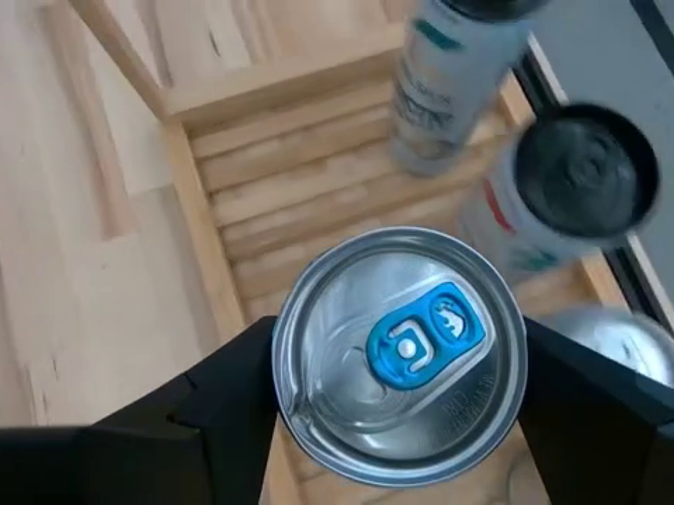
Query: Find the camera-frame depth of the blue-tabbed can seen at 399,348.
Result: 3.4 in or so.
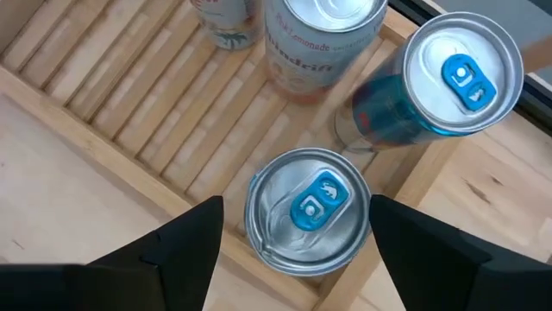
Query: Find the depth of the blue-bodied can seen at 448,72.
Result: 4.7 in or so.
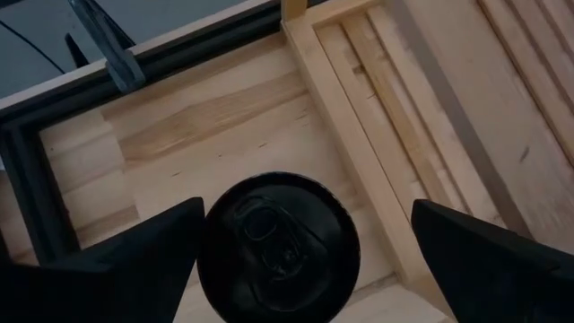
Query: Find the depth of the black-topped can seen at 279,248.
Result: 3.8 in or so.
